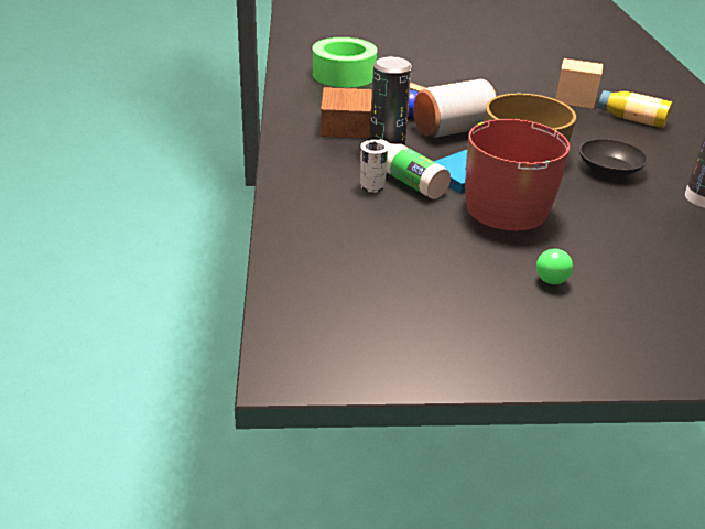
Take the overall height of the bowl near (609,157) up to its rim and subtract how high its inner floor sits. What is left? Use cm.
1.9

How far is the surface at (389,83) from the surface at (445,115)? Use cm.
12.3

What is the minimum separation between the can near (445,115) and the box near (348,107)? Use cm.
3.7

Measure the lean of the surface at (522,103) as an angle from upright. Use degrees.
2

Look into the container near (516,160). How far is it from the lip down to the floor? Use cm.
9.5

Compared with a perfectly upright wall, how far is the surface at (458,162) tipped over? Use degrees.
89

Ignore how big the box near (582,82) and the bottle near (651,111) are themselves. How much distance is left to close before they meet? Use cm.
1.0

